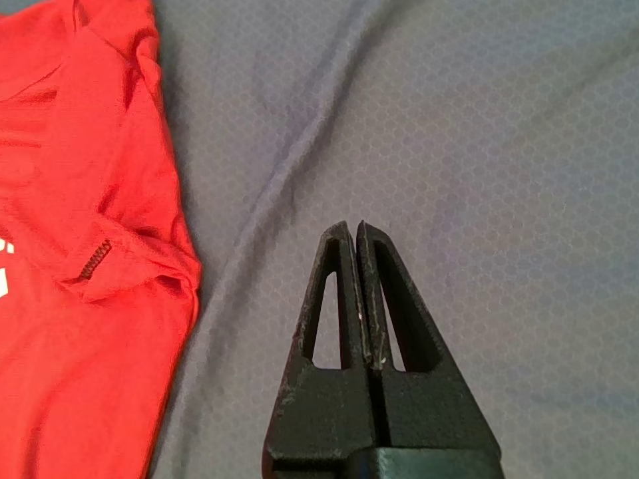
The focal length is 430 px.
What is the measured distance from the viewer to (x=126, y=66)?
0.969ft

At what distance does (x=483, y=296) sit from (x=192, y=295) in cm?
18.2

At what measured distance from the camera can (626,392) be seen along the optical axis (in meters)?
0.227

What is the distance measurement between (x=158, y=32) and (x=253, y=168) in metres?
0.125

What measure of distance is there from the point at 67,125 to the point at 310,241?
19.5 centimetres

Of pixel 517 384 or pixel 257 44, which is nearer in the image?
pixel 517 384

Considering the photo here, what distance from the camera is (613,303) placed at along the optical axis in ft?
0.765

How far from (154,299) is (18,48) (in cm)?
23.3

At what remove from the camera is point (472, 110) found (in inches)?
10.26

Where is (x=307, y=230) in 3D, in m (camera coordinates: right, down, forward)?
(-0.008, -0.006, 0.275)

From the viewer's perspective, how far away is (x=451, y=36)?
10.49 inches

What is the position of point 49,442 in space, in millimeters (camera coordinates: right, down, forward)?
(-194, 146, 305)

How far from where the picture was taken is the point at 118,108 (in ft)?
0.967

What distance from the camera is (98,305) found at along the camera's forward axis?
11.86 inches

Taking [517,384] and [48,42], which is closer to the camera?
[517,384]

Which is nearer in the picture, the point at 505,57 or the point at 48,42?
the point at 505,57

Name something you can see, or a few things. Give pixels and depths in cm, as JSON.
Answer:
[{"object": "garment", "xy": [24, 200], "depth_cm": 31.8}]

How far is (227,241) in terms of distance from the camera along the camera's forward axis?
28.7cm
